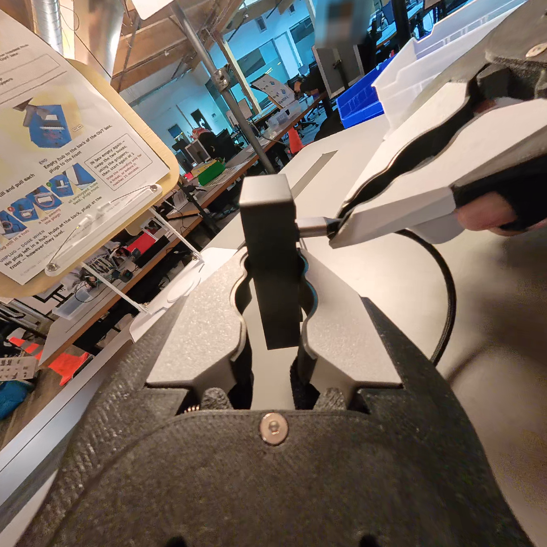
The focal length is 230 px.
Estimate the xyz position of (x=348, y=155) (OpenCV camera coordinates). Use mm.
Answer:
(154, -242, 469)

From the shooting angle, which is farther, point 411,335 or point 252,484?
point 411,335

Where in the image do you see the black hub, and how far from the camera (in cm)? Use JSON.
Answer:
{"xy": [267, 236], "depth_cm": 10.6}

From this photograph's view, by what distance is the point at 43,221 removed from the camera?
33.8cm

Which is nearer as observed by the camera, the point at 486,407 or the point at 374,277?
the point at 486,407

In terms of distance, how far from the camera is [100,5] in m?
2.632

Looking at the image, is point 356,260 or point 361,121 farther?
point 361,121

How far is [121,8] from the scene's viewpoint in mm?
2522

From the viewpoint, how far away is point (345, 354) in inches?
2.79

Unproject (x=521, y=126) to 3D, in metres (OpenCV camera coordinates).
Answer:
(0.097, -0.057, 0.089)

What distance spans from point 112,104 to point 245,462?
527 millimetres

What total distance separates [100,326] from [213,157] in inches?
118.00

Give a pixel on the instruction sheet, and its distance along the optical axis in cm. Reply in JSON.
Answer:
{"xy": [68, 142], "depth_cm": 34.6}

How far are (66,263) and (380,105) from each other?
28.85 inches

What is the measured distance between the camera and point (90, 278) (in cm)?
170.6

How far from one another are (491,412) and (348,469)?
128 mm

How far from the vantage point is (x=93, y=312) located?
1344 millimetres

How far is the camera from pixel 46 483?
0.261 meters

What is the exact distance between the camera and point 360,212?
126 millimetres
